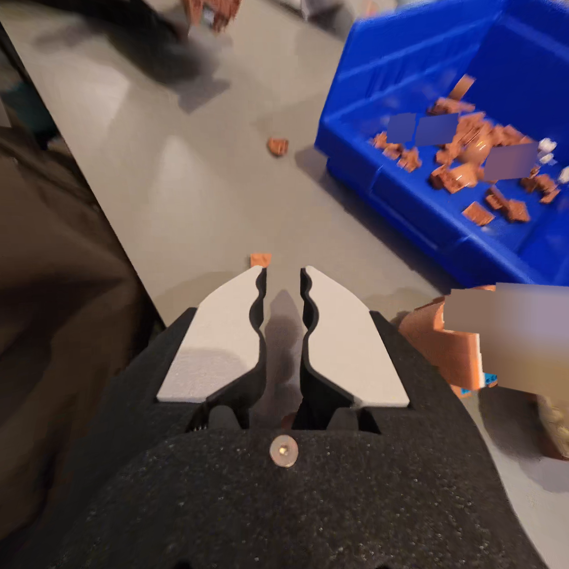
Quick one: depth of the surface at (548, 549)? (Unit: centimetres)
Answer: roughly 13.8 cm
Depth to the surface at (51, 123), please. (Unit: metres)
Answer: roughly 0.329 m
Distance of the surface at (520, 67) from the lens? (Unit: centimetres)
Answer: roughly 28.0 cm
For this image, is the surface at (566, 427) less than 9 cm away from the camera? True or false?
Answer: false
